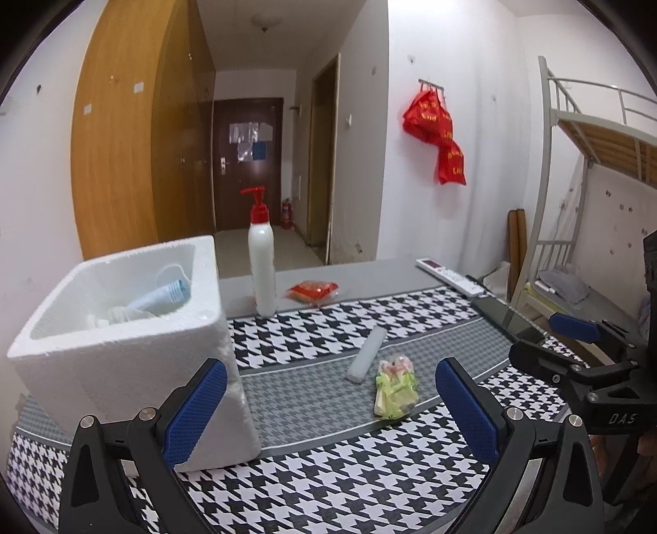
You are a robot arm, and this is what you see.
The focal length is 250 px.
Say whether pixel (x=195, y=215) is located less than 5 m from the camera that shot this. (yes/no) yes
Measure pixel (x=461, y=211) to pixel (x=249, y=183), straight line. I'd say 2.98 m.
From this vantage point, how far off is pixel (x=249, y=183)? Pixel (x=249, y=183) sits about 3.41 m away.
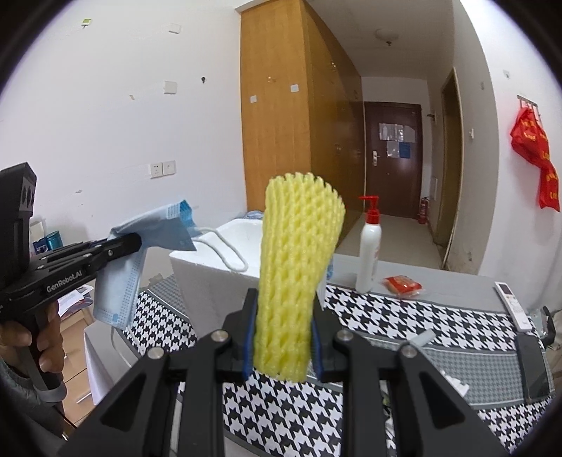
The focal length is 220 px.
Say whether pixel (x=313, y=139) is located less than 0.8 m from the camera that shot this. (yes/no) no
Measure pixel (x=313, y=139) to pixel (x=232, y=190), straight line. I'd say 0.73 m.
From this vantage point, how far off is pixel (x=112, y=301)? Pixel (x=112, y=301) sits about 0.14 m away.
